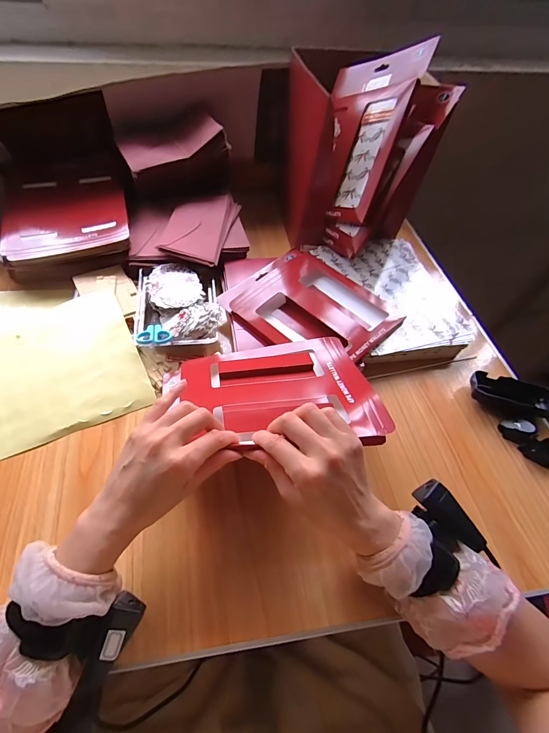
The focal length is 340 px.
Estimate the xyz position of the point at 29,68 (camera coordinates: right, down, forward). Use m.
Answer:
(-0.438, -0.522, 0.617)

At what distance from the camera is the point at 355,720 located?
0.383 m

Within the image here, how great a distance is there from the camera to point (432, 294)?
24.13 inches

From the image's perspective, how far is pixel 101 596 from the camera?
0.255 metres

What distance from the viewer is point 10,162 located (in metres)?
0.625

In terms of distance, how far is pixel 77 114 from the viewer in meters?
0.619

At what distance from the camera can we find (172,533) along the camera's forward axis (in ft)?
1.160

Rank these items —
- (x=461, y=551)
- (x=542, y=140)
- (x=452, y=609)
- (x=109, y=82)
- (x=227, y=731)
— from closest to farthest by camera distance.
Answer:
(x=452, y=609), (x=461, y=551), (x=227, y=731), (x=109, y=82), (x=542, y=140)

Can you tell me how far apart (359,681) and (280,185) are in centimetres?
91.0

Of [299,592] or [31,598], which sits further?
[299,592]

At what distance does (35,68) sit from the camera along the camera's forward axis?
24.20 inches

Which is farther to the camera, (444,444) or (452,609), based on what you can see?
(444,444)

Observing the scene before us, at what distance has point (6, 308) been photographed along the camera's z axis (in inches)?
20.46

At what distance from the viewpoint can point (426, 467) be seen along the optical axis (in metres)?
0.446

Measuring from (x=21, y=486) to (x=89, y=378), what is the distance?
15.3 cm

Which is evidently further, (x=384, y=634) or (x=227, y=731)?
(x=384, y=634)

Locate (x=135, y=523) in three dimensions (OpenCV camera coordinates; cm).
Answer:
(-12.1, 13.6, 26.8)

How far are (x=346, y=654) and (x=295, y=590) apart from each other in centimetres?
23.7

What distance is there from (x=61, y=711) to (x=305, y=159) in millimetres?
752

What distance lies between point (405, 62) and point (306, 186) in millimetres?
202

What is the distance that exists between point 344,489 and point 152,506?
0.545 feet

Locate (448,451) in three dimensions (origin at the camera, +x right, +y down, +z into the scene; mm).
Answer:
(230, 119, 466)

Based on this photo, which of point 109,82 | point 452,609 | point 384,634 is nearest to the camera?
point 452,609
